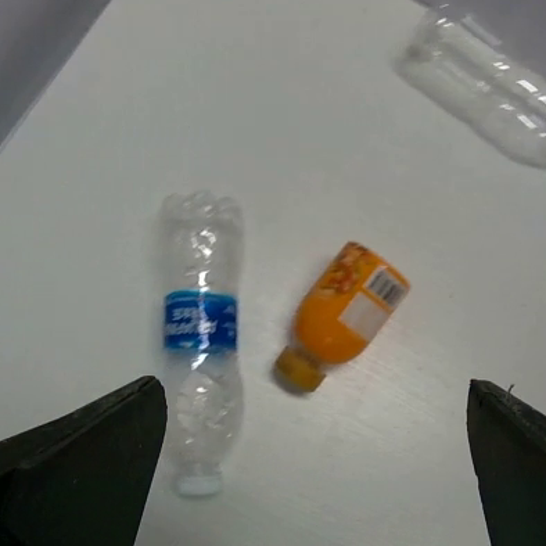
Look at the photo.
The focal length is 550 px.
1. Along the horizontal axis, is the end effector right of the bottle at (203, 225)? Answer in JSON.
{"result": true}
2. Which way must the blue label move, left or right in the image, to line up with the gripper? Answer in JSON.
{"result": "right"}
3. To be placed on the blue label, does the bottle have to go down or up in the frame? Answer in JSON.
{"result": "down"}
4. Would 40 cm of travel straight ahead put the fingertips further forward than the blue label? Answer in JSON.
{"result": true}
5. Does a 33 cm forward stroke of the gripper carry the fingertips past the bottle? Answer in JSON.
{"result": true}
